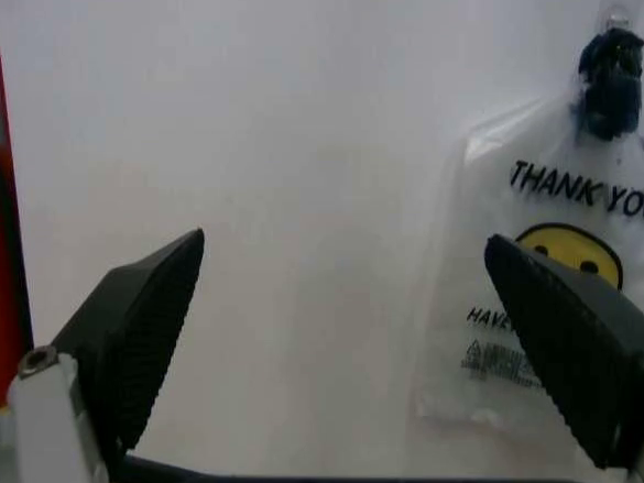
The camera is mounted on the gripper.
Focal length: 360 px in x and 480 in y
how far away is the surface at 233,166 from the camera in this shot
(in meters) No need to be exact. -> Estimated at 0.50 meters.
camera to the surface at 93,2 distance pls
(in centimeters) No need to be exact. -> Depth: 46 centimeters.
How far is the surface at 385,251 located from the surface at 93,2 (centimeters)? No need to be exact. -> ~47 centimeters
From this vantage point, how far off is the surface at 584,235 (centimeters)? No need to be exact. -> Estimated at 45 centimeters.
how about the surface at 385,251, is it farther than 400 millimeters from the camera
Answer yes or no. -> Yes
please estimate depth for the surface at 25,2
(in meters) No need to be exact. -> It's 0.47 meters away.
